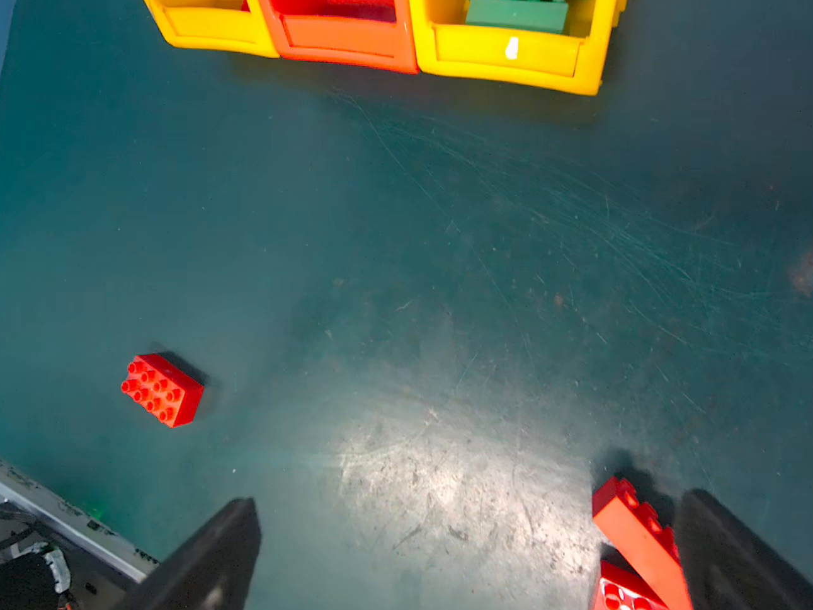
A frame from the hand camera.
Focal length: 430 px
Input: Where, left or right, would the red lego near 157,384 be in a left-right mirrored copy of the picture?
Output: right
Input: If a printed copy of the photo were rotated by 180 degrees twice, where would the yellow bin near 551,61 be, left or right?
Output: right
